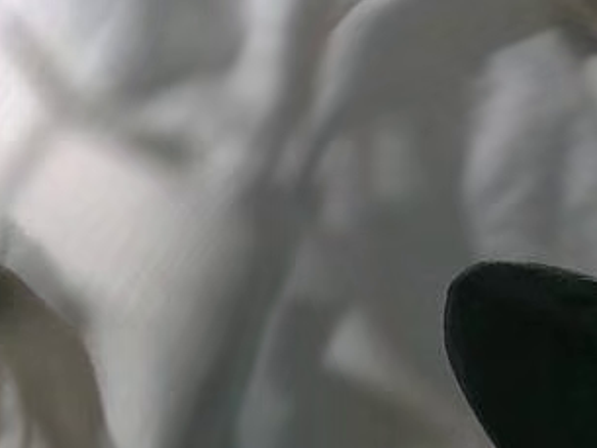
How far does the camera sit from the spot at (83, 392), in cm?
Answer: approximately 10.5 cm
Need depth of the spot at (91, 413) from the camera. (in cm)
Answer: approximately 10.5 cm
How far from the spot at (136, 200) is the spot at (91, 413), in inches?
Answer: approximately 1.2 in
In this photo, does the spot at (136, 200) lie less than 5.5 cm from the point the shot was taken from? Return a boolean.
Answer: false
